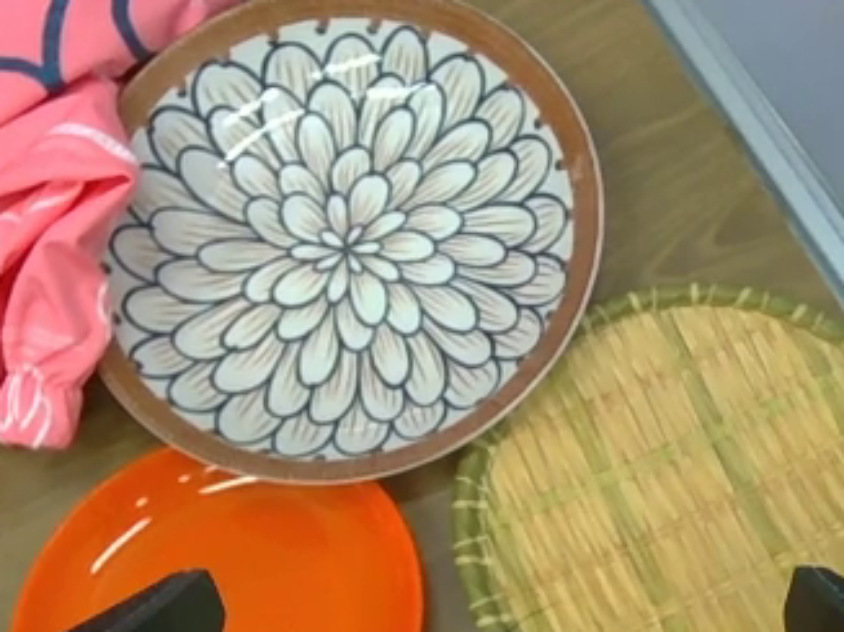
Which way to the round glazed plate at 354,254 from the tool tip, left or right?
left
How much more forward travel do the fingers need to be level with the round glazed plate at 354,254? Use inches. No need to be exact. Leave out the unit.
10
